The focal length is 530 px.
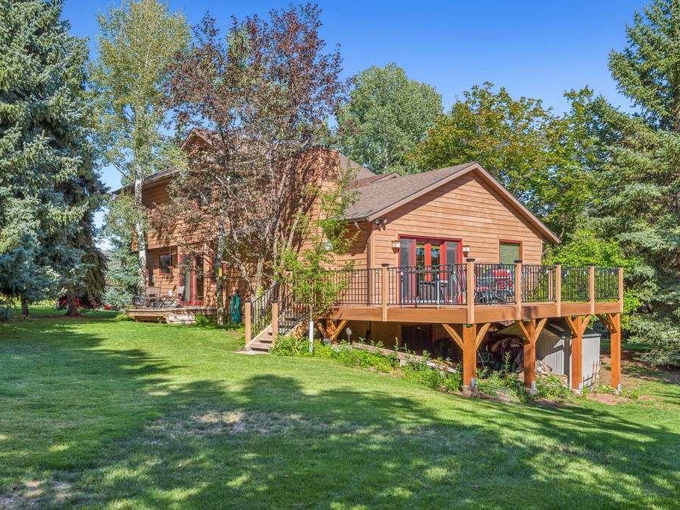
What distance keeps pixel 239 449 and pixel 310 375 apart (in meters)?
5.15

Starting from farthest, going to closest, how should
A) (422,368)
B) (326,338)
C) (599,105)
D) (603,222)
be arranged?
1. (599,105)
2. (603,222)
3. (326,338)
4. (422,368)

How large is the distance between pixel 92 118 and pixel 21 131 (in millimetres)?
6128

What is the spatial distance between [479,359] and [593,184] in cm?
1704

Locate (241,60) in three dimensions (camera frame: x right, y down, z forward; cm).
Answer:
(-322, -636, 1721)

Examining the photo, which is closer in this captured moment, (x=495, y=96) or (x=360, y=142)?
(x=495, y=96)

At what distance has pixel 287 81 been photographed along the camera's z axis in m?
17.3

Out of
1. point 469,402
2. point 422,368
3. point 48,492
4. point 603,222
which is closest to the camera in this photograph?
point 48,492

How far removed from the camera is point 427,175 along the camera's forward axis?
739 inches

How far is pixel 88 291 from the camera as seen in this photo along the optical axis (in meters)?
24.5

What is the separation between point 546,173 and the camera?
95.2 feet

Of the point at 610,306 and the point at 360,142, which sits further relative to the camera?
the point at 360,142

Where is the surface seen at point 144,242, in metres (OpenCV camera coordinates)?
(-9.37, -0.61, 25.25)

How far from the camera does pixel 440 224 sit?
17.6 m

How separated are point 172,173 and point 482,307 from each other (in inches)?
586

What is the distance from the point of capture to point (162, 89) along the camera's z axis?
2750cm

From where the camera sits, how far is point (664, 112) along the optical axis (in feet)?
86.3

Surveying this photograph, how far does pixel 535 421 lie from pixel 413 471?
3.76 meters

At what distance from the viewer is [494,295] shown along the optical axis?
1254cm

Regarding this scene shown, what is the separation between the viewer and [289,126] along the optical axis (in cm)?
1724

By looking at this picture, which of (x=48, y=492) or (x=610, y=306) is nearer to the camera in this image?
(x=48, y=492)

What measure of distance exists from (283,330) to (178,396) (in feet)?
22.2

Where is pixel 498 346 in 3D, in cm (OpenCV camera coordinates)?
(481, 278, 1593)
